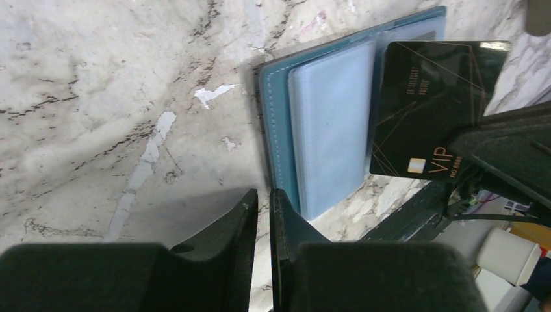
- the black card - width: 0.053 m
- distance from camera to the black card: 0.146 m
